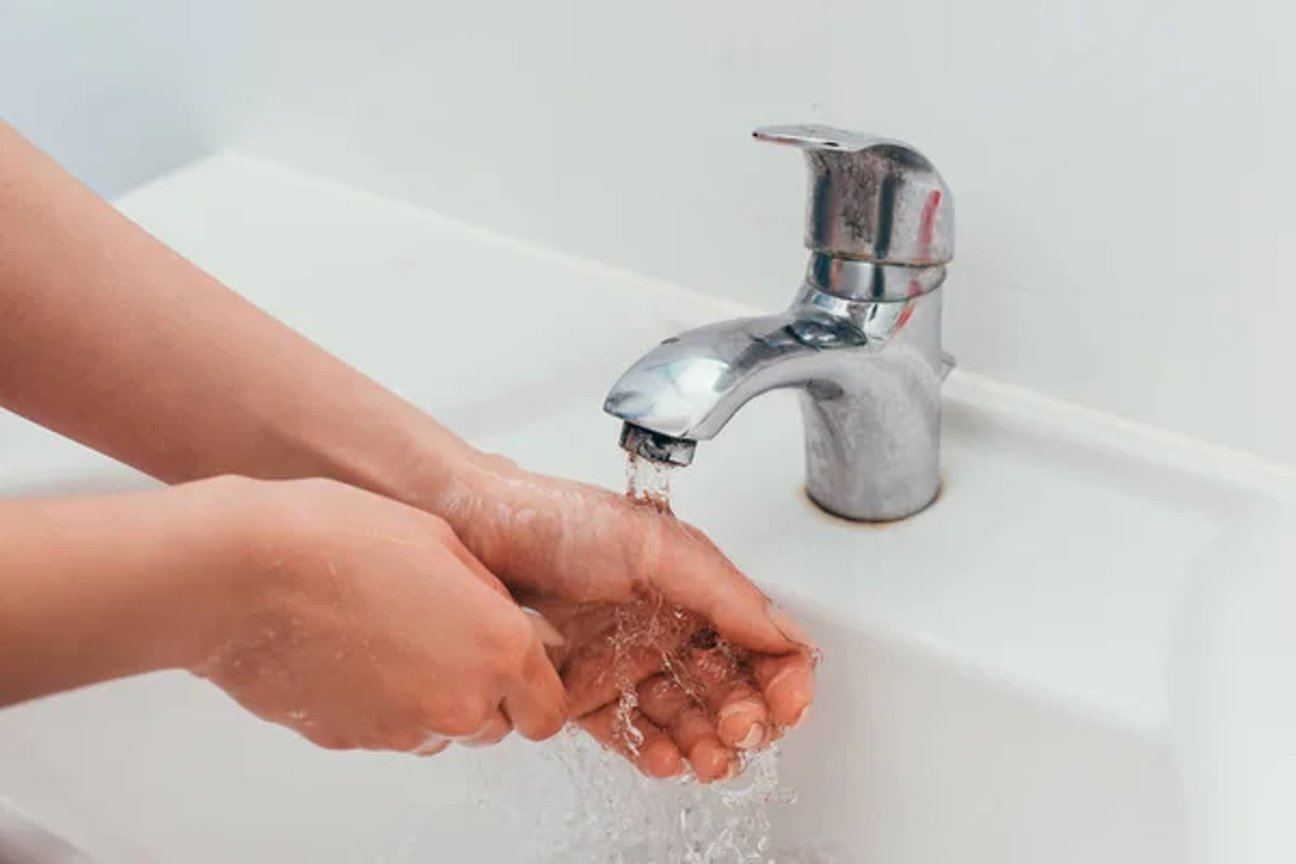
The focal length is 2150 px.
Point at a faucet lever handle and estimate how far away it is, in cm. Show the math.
Position in the image: (871, 197)
Edges: (765, 126), (953, 253)
Apparent size = √((953 − 765)² + (253 − 126)²) = 227 px
Real size ≈ 9.4 cm
Distance = focal length × real size / apparent size = 2150 × 9.4 / 227 = 89.0 cm
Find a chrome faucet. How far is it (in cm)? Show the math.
Position in the image: (830, 338)
Edges: (687, 463), (921, 156)
Apparent size = √((921 − 687)² + (463 − 156)²) = 386 px
Real size ≈ 16.2 cm
Distance = focal length × real size / apparent size = 2150 × 16.2 / 386 = 90.2 cm
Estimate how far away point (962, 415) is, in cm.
103.0
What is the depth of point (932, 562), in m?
0.966
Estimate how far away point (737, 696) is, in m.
0.927
